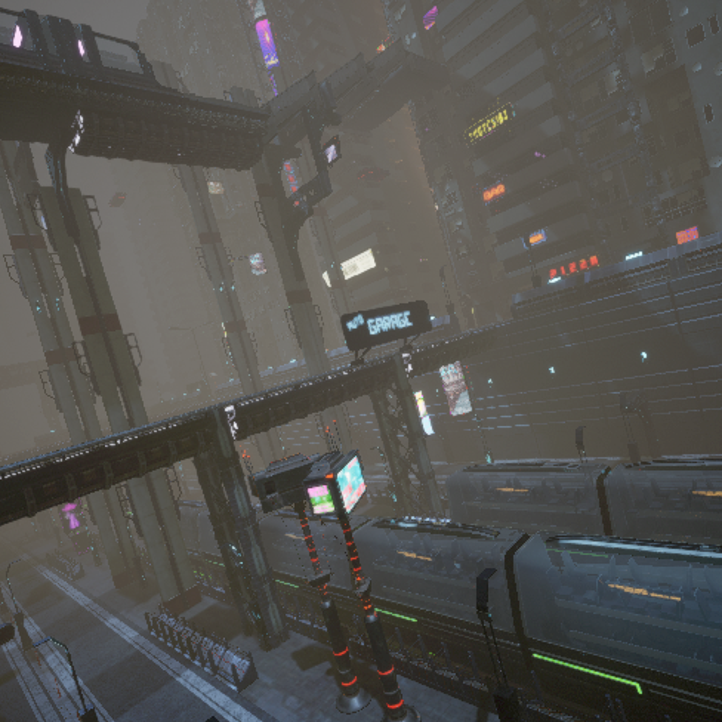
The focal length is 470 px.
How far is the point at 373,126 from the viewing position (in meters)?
56.9

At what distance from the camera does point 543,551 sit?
672 inches

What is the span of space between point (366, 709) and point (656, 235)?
142 feet

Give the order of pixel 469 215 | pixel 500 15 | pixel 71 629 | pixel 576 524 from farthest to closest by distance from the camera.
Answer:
pixel 469 215 → pixel 500 15 → pixel 71 629 → pixel 576 524

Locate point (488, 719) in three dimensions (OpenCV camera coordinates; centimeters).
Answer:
(419, 1180, 1514)

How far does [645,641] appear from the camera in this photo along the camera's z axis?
14965mm

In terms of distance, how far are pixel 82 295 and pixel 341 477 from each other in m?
22.4

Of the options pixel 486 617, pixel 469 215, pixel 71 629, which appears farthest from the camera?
pixel 469 215

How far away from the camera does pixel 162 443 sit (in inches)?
815

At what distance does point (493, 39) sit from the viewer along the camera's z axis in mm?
46315

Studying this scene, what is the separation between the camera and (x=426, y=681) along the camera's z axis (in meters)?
17.3

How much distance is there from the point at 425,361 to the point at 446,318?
1286 centimetres

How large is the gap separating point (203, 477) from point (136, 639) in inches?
471

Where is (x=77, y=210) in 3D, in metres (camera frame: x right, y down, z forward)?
(-17.40, -9.14, 29.23)

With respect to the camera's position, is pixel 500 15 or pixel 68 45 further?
pixel 500 15

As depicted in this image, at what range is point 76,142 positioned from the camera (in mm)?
26791

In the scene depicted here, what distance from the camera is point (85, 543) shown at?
49.6 metres

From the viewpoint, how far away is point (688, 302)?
31.1m

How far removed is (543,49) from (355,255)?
30741 millimetres

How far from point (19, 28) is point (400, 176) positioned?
50.3 meters

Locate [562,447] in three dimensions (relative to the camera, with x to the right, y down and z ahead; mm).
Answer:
(16610, 7227, 38929)

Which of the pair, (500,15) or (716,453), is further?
(500,15)

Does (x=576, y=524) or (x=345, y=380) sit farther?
(x=345, y=380)
